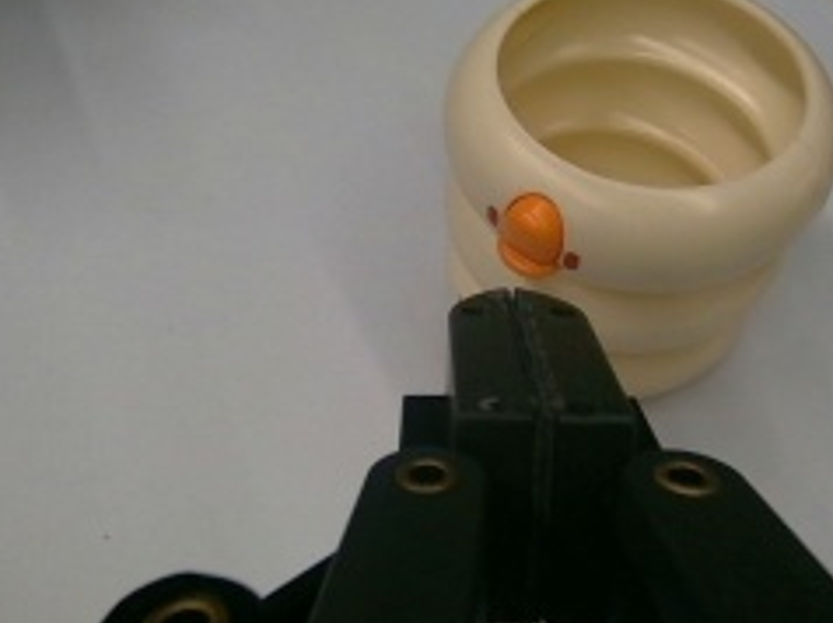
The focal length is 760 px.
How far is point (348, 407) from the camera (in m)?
0.25
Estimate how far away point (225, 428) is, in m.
0.25
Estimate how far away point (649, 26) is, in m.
0.23
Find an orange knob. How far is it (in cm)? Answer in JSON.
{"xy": [530, 232], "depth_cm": 17.9}
